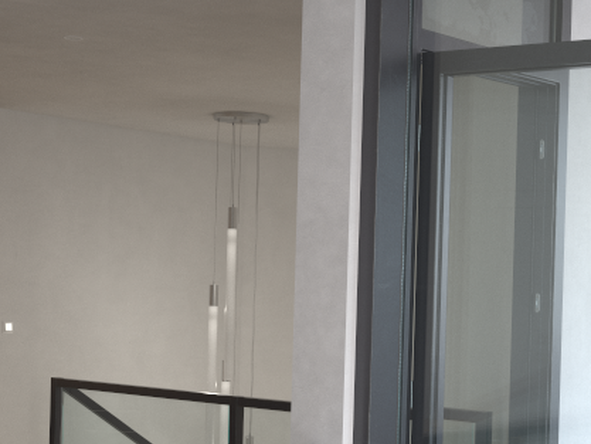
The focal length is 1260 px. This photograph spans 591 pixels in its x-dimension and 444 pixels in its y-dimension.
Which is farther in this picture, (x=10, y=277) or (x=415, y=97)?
(x=10, y=277)

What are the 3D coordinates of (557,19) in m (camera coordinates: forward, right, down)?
(3.28, 0.68, -0.53)

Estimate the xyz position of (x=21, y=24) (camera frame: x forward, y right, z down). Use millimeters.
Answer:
(5795, -1211, -870)

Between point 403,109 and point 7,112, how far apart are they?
540cm

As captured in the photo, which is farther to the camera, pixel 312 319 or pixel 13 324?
pixel 13 324

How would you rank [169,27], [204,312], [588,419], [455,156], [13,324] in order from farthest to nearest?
[204,312]
[13,324]
[169,27]
[455,156]
[588,419]

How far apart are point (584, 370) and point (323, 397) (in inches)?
30.2

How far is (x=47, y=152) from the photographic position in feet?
28.6

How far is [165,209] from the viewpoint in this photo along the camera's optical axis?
9.46 m

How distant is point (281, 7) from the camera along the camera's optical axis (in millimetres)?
5225

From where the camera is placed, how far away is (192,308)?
9.63 meters

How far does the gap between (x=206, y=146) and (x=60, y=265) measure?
162cm

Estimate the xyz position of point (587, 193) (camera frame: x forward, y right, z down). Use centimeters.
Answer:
(318, 75, -7)

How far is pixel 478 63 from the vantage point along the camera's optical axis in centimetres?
344

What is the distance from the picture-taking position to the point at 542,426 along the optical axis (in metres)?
3.22

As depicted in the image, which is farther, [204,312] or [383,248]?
[204,312]

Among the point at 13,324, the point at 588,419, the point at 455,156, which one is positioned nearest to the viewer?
the point at 588,419

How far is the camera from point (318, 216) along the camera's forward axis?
3.59m

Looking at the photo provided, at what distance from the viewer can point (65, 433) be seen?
295 inches

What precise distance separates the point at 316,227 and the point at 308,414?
1.75 feet

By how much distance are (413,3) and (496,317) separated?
3.07ft

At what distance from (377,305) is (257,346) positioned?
258 inches

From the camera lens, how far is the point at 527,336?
3.27 meters
